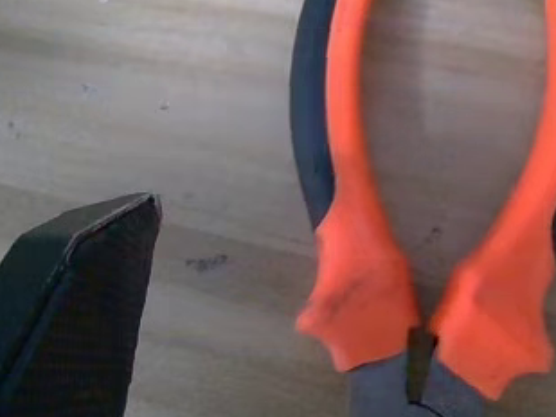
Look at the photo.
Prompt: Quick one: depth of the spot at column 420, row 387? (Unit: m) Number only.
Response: 0.118

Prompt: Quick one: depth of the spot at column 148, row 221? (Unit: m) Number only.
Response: 0.100

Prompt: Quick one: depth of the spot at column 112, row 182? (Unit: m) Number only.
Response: 0.149

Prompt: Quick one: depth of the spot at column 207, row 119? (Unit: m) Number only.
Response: 0.148

